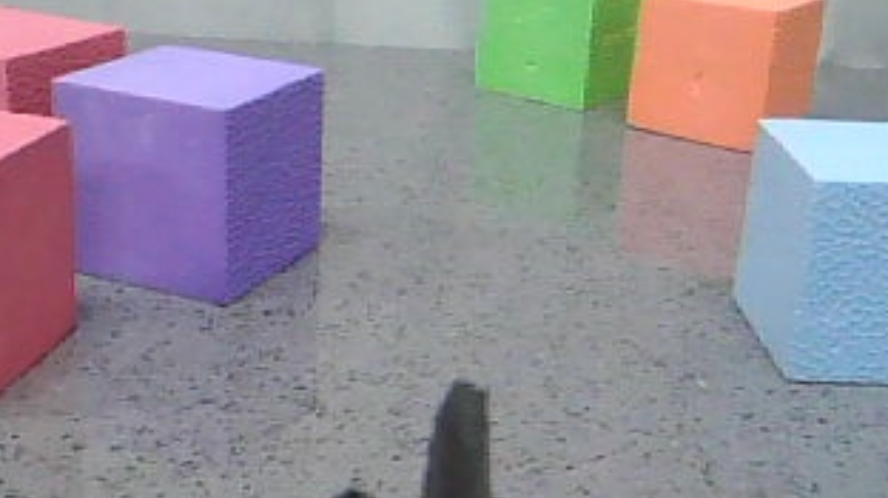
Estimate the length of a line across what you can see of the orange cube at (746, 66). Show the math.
Physical span ~ 7.9 cm
Edge pixels: (635, 51), (813, 76)
Span in the image = sqrt((813 - 635)**2 + (76 - 51)**2) = 180 px
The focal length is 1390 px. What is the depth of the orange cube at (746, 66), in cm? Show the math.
Distance = focal length * physical span / span in the image = 1390 * 7.9 / 180 = 61.0 cm
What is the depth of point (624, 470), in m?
0.334
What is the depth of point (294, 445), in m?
0.338
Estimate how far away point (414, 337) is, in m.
0.399
